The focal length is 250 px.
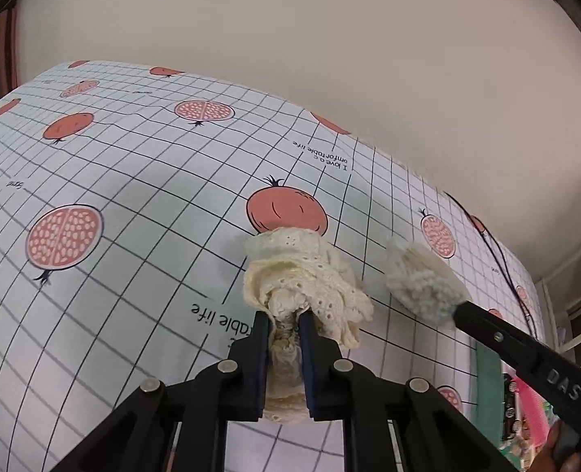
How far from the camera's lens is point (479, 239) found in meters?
0.304

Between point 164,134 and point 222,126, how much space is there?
6.1 centimetres

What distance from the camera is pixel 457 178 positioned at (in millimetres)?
335

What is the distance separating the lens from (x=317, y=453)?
95 mm

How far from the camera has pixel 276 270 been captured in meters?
0.125

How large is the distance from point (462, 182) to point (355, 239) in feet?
0.945

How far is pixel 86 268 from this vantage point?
11.1 cm

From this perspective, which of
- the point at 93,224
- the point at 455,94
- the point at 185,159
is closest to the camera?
the point at 93,224

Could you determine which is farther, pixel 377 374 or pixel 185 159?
pixel 185 159

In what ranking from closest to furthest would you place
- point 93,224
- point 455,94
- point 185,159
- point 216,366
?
point 216,366 < point 93,224 < point 185,159 < point 455,94

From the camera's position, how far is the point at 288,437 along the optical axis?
3.83 inches

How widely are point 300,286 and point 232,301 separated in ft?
0.142

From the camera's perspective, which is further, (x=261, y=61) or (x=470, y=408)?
(x=261, y=61)

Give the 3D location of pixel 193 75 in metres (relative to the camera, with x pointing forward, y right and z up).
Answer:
(0.287, -0.137, 0.234)

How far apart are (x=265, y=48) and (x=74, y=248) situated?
301 mm

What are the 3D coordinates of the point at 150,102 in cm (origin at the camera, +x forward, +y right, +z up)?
(22.9, -16.2, 16.0)

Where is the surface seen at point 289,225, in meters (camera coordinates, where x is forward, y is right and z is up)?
(0.183, -0.001, 0.008)

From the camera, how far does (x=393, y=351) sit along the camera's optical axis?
14.8cm

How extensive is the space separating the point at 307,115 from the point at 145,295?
292mm

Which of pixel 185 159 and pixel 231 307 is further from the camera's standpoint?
pixel 185 159

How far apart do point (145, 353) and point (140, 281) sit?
0.136 feet

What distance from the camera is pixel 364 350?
14.2 cm

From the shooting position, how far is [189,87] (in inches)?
10.73
